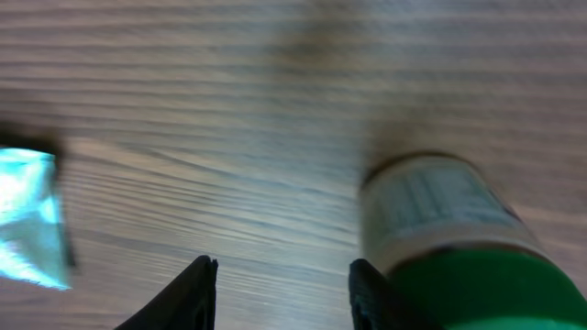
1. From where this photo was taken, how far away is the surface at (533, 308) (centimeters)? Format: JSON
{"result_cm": 7.3}
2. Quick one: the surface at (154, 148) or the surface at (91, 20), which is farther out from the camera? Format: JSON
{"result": "surface at (154, 148)"}
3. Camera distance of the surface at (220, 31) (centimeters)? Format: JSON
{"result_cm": 12.6}
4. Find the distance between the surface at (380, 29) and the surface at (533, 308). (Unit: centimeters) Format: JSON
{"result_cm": 10.3}
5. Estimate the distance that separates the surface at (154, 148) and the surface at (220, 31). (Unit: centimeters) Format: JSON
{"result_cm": 7.3}
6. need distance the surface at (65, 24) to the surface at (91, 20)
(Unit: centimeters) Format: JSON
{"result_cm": 1.3}
